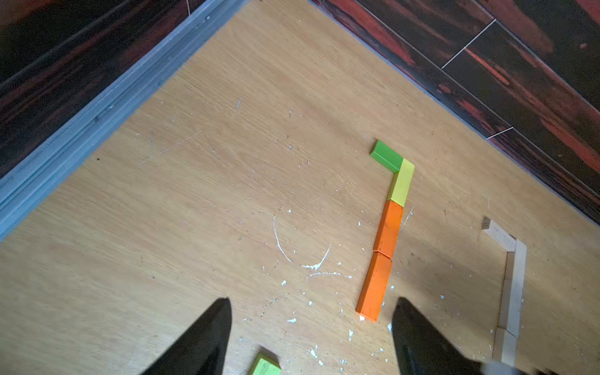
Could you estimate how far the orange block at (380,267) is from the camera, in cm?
approximately 32.7 cm
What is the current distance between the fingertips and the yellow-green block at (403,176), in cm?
approximately 35.4 cm
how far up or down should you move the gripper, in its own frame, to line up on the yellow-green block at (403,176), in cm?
down 6.8 cm
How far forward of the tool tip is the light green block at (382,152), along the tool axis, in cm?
approximately 31.3 cm
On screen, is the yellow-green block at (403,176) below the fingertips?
no
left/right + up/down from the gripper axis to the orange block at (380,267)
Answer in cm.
right 11.3 cm, down 16.1 cm
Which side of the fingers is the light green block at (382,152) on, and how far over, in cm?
right 13.9 cm
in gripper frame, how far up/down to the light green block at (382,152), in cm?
down 3.1 cm
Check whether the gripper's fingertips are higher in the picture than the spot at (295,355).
yes
